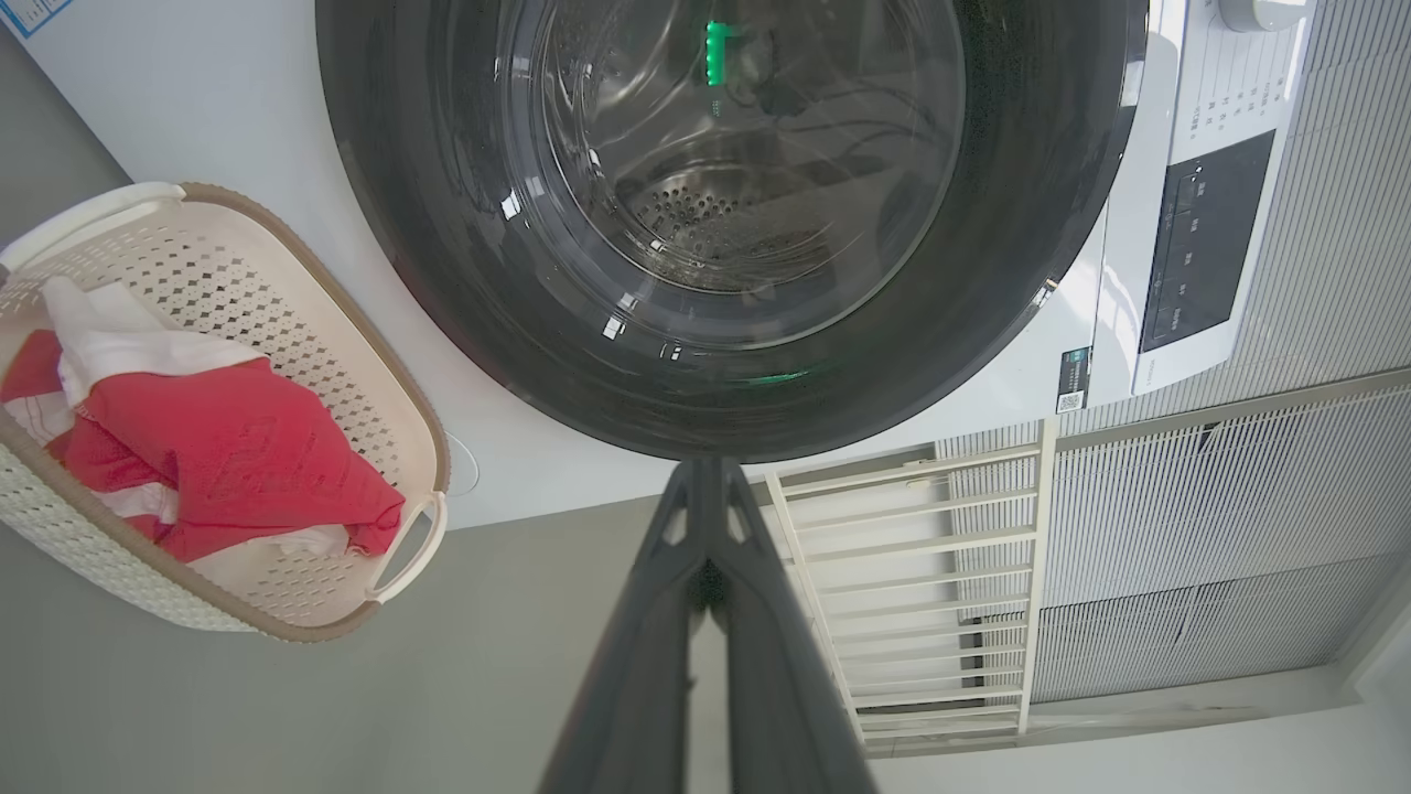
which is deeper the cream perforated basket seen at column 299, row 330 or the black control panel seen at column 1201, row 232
the cream perforated basket
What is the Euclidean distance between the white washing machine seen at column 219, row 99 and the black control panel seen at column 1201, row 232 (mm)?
~732 mm
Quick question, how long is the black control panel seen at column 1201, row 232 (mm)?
~153 mm
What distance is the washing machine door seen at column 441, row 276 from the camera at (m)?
~0.396 m
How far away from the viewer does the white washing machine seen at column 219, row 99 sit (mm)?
~366 mm
